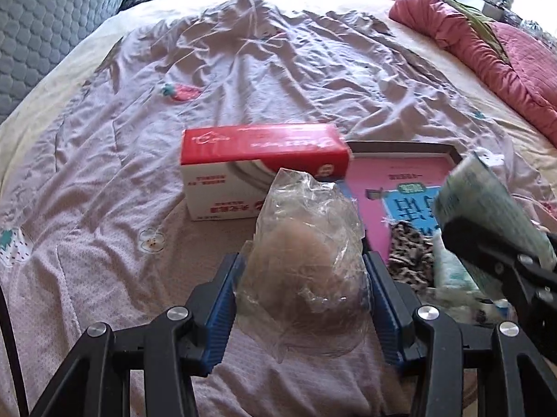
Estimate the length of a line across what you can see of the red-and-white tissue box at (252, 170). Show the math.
True size ≈ 17.1 cm
Endpoints: (182, 174), (347, 166)
Size in pixels = √((347 − 182)² + (174 − 166)²) = 165 px
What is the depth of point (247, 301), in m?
0.096
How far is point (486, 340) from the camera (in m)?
0.063
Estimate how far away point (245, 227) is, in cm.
31.3
